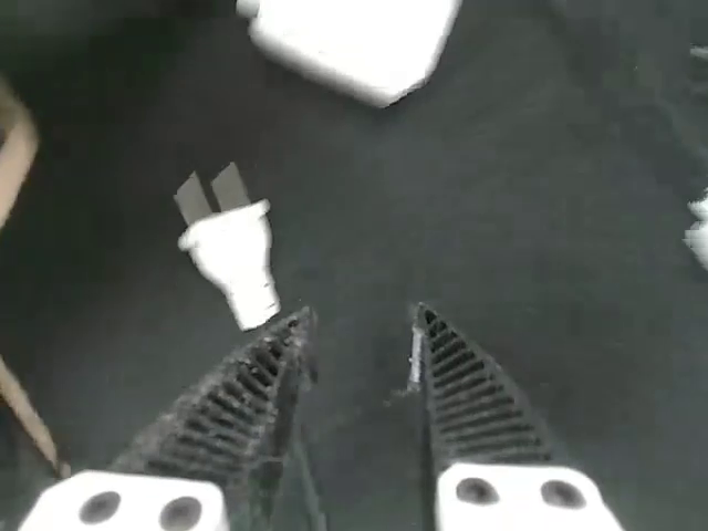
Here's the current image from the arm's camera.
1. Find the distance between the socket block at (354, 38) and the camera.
Roughly 17.1cm
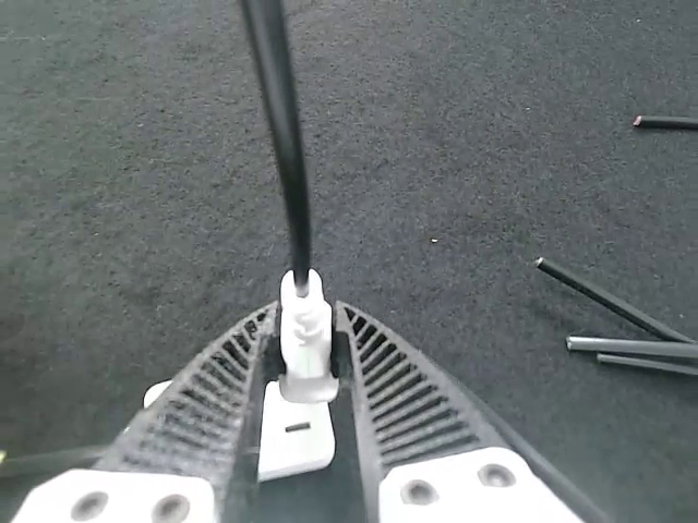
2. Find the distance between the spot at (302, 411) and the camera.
Roughly 14.3cm
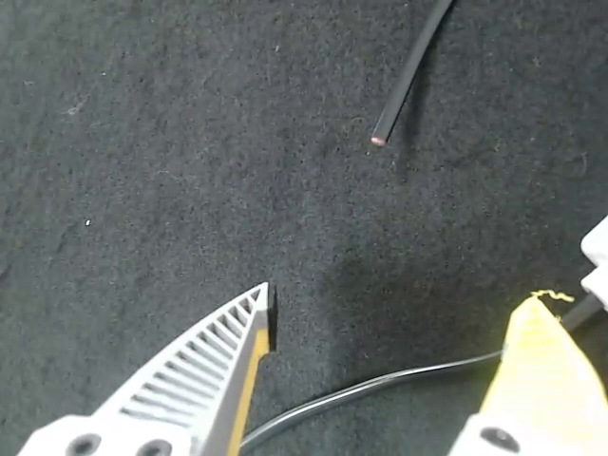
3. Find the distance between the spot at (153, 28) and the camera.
Roughly 18.1cm
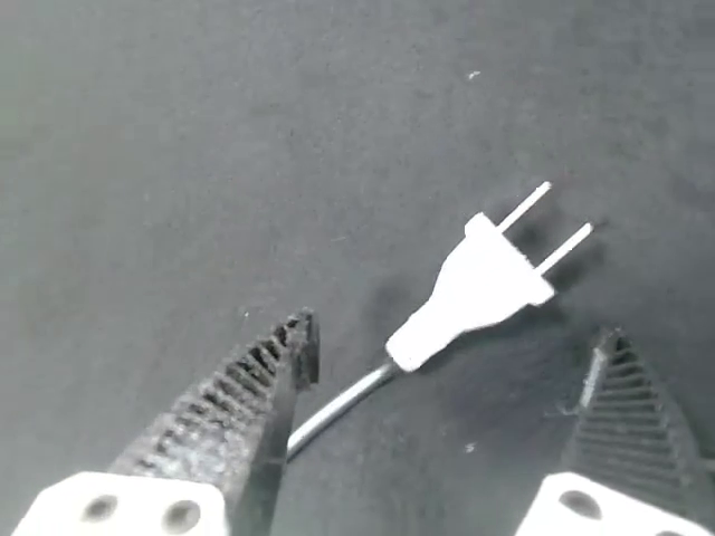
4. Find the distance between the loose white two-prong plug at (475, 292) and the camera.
Roughly 12.1cm
